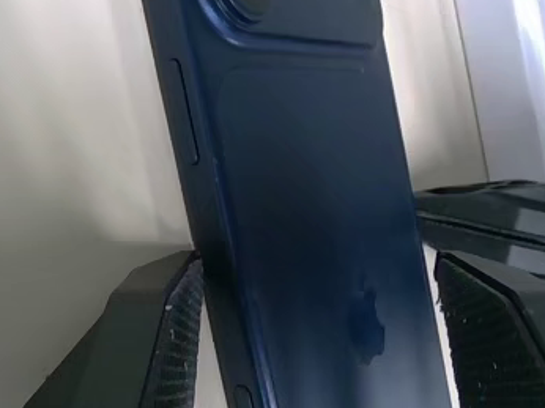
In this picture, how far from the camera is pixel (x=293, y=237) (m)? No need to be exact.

~0.12 m

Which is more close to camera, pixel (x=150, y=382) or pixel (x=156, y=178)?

pixel (x=150, y=382)

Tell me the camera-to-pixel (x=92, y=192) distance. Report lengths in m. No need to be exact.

~0.09 m

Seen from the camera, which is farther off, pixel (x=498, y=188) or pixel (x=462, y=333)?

pixel (x=498, y=188)

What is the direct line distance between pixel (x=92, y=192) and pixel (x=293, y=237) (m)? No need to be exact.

~0.04 m

